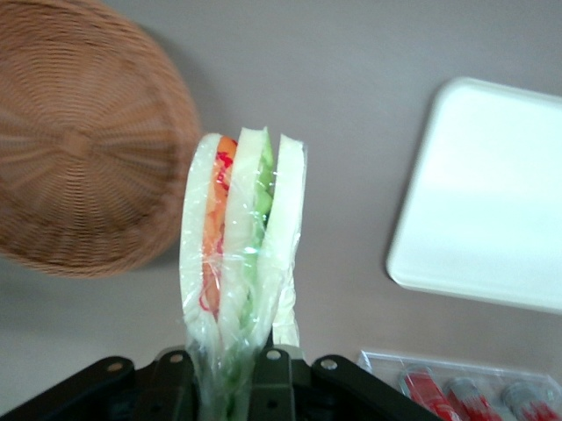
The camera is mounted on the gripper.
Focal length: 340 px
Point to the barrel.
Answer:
I'd need a view that shows the barrel, and this one doesn't.
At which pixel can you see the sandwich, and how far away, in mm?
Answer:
column 241, row 254, 130 mm
